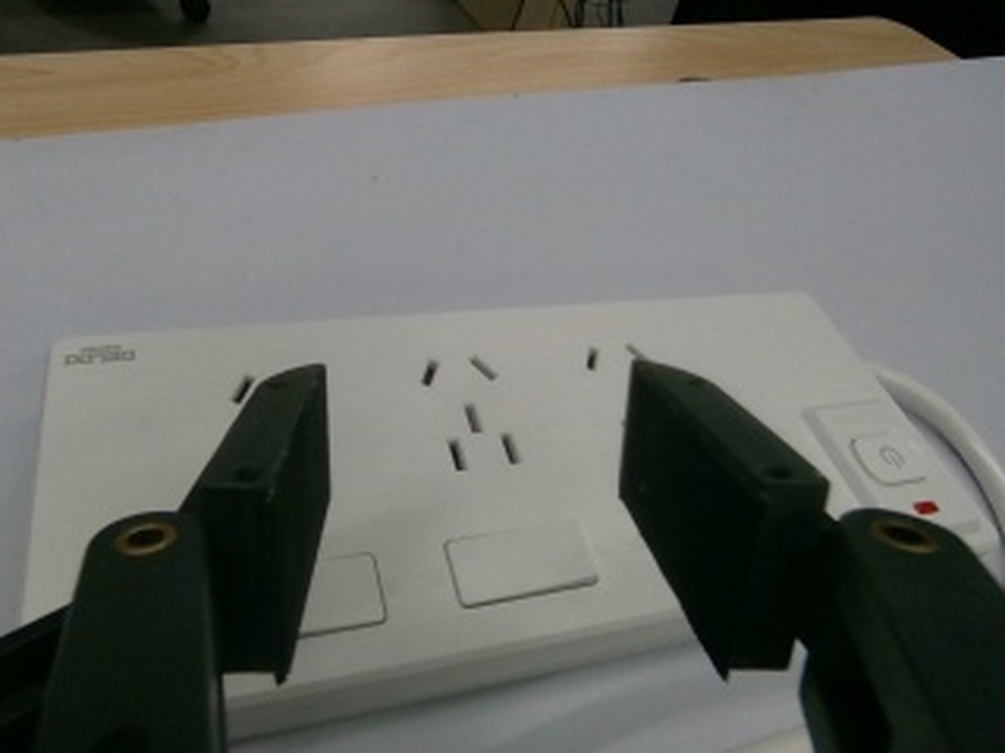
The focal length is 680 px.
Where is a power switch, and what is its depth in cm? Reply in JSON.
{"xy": [887, 456], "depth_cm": 16.8}
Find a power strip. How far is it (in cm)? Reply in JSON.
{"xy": [491, 582], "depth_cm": 13.3}
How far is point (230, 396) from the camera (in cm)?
15.2
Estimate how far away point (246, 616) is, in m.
0.07
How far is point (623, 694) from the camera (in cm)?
14.9
